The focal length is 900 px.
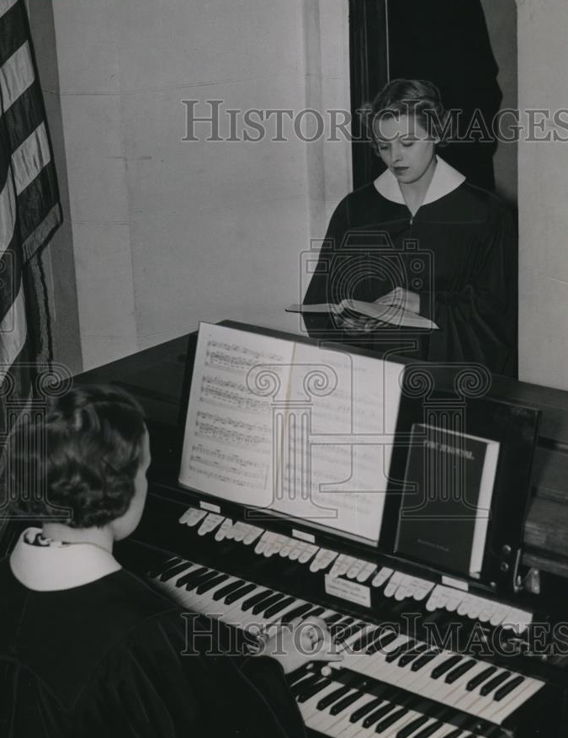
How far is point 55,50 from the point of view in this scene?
2614 millimetres

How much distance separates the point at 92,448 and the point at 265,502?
49 centimetres

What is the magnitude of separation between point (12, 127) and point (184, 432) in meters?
1.03

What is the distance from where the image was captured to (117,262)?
2714 mm

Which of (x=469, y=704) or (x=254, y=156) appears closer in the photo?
(x=469, y=704)

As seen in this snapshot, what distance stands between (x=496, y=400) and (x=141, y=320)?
1124 mm

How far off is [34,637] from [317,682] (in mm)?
747

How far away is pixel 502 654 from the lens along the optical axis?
2.20 m

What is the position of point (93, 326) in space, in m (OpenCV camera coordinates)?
(-0.58, -0.13, 2.73)

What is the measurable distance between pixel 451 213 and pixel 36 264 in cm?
123

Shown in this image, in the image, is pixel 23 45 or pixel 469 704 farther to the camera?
pixel 23 45

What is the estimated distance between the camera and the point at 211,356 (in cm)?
254

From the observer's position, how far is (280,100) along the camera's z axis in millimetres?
2560

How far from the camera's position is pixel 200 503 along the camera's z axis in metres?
2.58

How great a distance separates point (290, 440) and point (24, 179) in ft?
3.64

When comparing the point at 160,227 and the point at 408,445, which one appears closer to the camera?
the point at 408,445

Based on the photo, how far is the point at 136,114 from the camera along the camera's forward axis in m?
2.62

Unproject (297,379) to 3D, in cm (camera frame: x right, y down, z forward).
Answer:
(4, 3, 242)

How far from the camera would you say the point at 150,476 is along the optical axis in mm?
2567

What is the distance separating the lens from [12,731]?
247cm

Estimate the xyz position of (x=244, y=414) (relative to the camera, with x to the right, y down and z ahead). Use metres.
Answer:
(-0.11, 0.13, 2.48)
